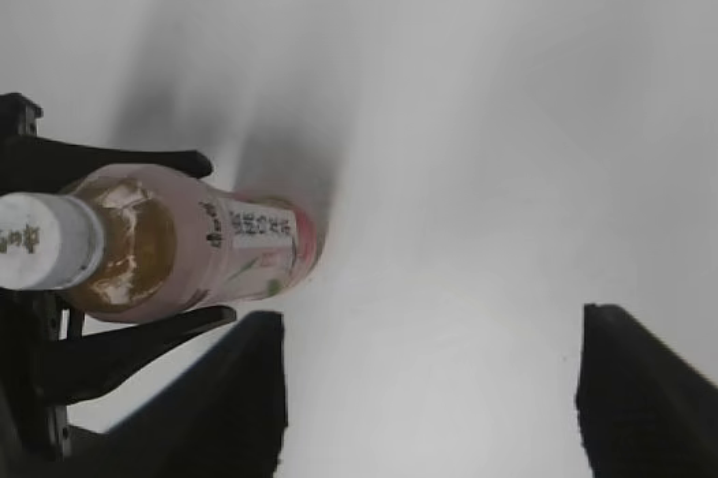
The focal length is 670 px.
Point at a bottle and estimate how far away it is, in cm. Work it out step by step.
Pixel: (179, 251)
Opposite edges: (160, 165), (160, 318)
Apparent span = 318 - 165 = 153 px
Real span ≈ 5.8 cm
Distance from the camera = focal length × real span / apparent span = 670 × 5.8 / 153 = 25.4 cm
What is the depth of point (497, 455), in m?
0.401
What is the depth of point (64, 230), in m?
0.200
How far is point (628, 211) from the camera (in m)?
0.392
